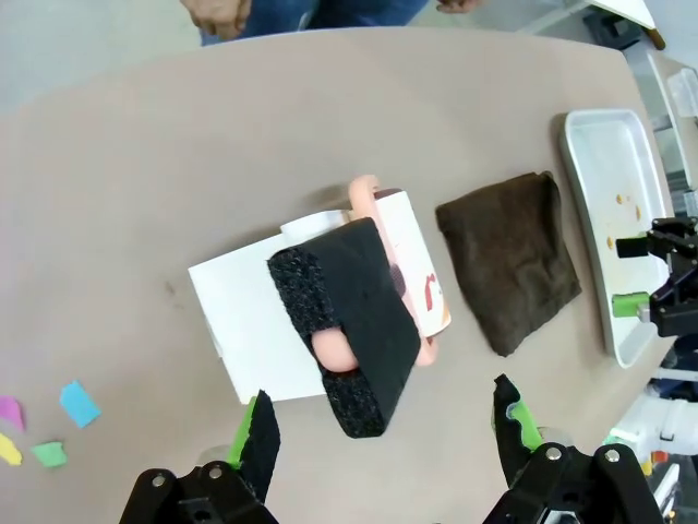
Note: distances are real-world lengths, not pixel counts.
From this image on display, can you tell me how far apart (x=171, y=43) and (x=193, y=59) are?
0.965 meters

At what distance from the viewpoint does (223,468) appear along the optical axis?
87 mm

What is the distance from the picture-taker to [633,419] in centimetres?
64.6

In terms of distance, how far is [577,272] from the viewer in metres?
0.441

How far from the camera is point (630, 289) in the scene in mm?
513

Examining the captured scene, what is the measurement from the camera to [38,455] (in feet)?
0.641

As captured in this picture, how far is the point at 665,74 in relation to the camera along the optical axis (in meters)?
1.218

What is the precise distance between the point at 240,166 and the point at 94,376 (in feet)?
0.590

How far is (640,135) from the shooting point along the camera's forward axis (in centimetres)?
53.7

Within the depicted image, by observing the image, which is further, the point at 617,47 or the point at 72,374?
the point at 617,47

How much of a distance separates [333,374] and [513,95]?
41.0 cm

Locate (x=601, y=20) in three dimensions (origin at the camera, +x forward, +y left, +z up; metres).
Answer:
(2.369, -2.120, 2.075)

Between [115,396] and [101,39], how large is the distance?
3.766 ft

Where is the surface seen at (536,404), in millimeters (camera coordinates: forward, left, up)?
(397, -212, -154)

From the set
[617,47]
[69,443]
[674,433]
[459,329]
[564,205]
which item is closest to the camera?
[69,443]

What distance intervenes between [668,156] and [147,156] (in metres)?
3.484

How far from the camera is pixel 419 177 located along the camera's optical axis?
34.1 centimetres

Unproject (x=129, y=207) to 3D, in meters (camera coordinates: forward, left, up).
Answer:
(0.238, 0.148, 0.040)

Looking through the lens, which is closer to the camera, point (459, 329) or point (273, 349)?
point (273, 349)

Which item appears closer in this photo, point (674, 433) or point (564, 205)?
point (564, 205)

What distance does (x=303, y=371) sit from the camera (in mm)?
235

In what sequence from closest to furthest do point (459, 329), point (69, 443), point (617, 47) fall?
point (69, 443), point (459, 329), point (617, 47)

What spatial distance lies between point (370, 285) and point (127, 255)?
170 millimetres
